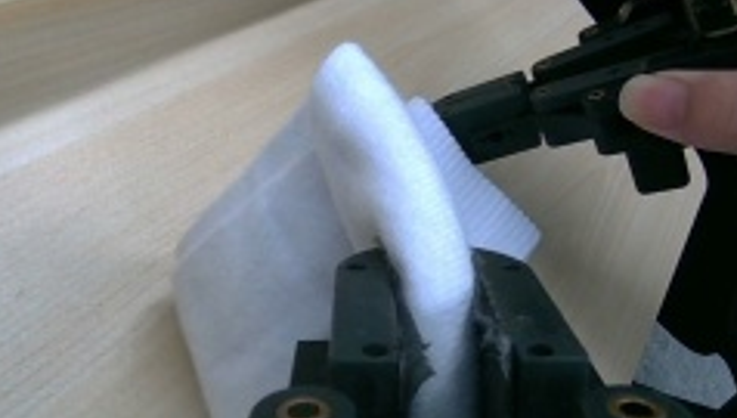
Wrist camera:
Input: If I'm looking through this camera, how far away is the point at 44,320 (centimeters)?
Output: It's 15.4 centimeters away.
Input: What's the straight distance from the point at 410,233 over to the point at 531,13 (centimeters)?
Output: 32.1 centimeters or so.
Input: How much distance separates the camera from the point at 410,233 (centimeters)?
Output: I'd estimate 9.7 centimeters.
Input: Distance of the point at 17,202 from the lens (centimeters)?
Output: It's 16.4 centimeters away.
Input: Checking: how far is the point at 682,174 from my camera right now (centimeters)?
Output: 21.9 centimeters from the camera.
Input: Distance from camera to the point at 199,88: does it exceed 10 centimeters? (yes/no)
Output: Yes.
